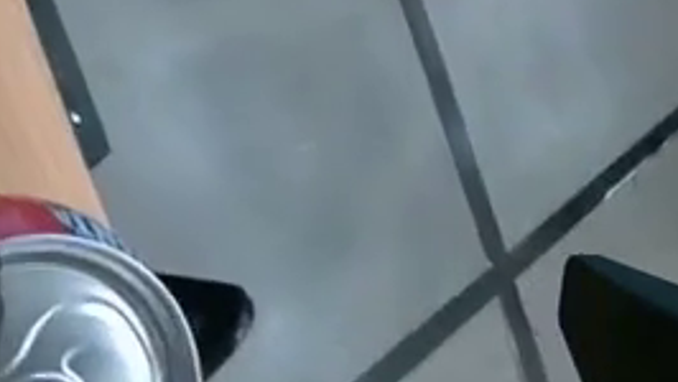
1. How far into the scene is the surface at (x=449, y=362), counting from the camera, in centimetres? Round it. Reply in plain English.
The distance from the camera to the surface at (x=449, y=362) is 191cm.
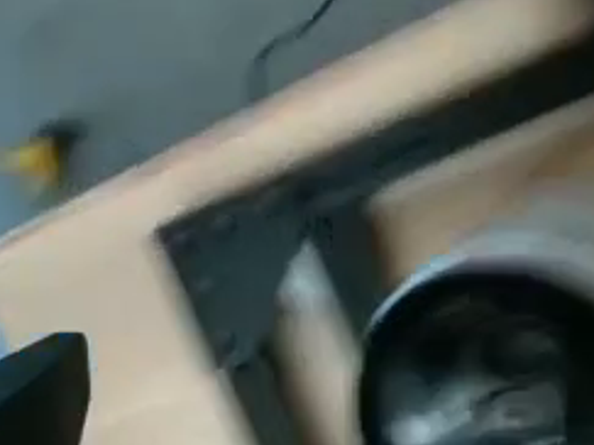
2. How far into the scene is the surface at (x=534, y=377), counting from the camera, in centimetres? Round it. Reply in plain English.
The distance from the camera to the surface at (x=534, y=377) is 12cm.
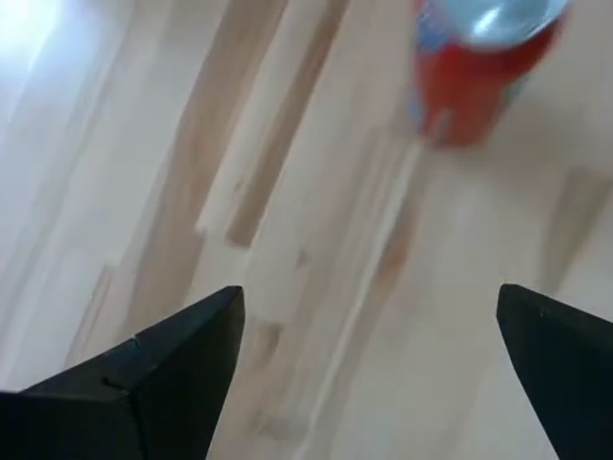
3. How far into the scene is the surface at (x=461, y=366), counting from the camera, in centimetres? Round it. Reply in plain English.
The distance from the camera to the surface at (x=461, y=366) is 26cm.
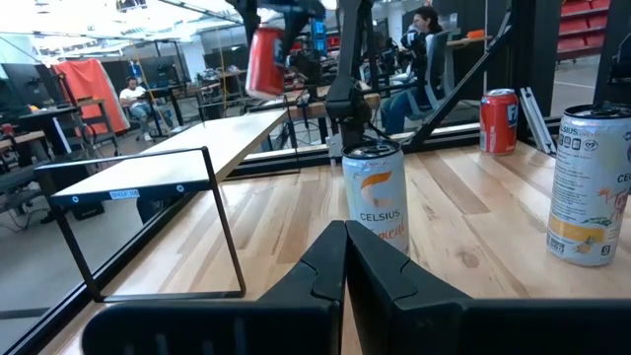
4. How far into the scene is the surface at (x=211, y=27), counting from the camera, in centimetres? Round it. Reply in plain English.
The distance from the camera to the surface at (x=211, y=27) is 385cm.
